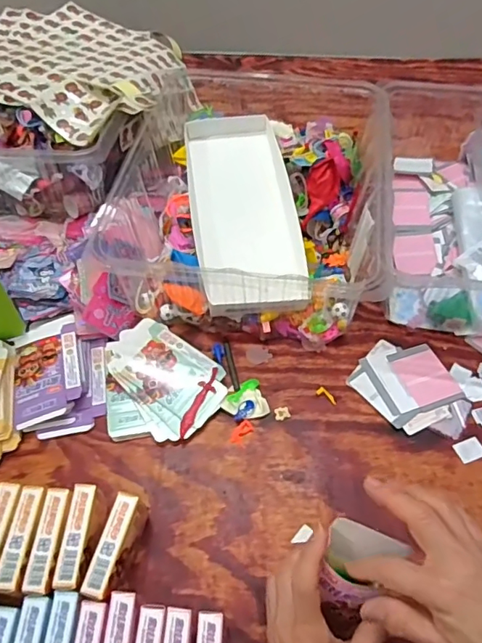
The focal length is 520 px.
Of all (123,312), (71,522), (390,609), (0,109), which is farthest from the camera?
(0,109)

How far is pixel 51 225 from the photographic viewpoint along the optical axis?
789 millimetres

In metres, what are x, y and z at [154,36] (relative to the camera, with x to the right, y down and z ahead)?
(-0.159, -0.528, 0.955)

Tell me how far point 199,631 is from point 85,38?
0.966 metres

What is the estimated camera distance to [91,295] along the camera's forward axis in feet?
2.239

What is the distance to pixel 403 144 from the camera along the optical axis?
36.85 inches

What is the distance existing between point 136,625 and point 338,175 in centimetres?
62.5

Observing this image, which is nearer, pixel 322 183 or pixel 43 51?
pixel 322 183

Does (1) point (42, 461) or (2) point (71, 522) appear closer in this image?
(2) point (71, 522)

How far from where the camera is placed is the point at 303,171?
0.802 m

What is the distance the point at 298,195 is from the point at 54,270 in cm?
37.9

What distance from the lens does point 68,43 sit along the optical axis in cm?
93.4

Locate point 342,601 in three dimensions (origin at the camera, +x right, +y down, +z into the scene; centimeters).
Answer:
(8.1, 22.5, 41.4)

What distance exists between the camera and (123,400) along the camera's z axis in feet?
2.063

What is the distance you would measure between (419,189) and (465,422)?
0.399m

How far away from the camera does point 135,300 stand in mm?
700

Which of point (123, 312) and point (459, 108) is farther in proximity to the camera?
point (459, 108)

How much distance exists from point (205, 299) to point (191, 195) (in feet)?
0.592

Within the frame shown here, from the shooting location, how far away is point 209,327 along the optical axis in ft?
2.295

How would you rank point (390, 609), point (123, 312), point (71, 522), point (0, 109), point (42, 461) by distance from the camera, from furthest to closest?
point (0, 109) → point (123, 312) → point (42, 461) → point (71, 522) → point (390, 609)

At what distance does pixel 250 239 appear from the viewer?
0.739 meters

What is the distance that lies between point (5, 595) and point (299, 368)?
1.301ft

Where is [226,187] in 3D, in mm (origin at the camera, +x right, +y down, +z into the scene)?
(-23, -204, 786)
